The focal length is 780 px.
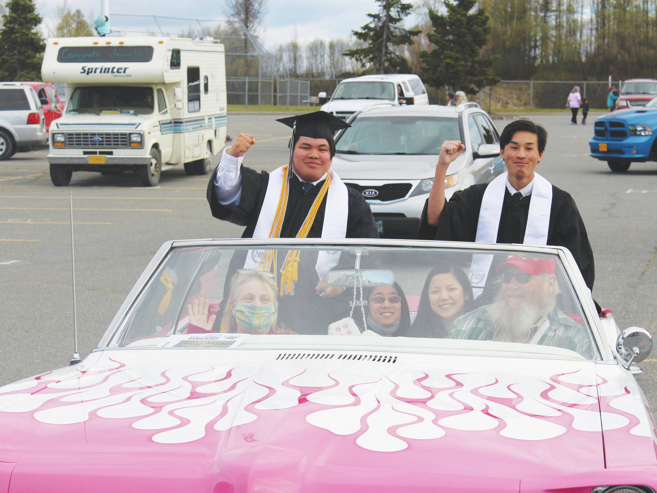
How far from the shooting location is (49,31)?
216 feet

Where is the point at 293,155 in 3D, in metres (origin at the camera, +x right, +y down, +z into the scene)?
(-0.19, -0.49, 4.13)

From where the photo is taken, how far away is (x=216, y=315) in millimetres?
3137

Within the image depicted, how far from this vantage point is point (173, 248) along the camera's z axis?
330cm

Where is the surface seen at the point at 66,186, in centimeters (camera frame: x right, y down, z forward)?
(-564, -130, 1677)

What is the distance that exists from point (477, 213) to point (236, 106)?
161 ft

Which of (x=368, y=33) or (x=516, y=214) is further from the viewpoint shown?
(x=368, y=33)

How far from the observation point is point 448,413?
2163 millimetres

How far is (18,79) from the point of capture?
51.0 meters

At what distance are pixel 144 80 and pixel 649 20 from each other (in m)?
64.5

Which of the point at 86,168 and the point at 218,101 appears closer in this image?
the point at 86,168

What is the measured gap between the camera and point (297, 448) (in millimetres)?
1926

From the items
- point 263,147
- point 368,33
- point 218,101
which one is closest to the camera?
point 218,101

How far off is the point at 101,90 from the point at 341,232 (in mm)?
13880

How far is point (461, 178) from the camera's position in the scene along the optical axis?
9.71 metres

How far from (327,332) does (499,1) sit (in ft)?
262

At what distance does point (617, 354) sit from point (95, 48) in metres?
15.3

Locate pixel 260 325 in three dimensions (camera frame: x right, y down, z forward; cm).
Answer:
(-27, 31, 303)

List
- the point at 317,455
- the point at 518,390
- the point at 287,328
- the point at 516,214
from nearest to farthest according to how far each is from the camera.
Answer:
the point at 317,455 → the point at 518,390 → the point at 287,328 → the point at 516,214

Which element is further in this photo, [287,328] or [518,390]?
[287,328]

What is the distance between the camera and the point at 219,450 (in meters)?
1.94

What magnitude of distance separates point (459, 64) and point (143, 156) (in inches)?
1507

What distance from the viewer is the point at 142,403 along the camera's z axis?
7.55ft
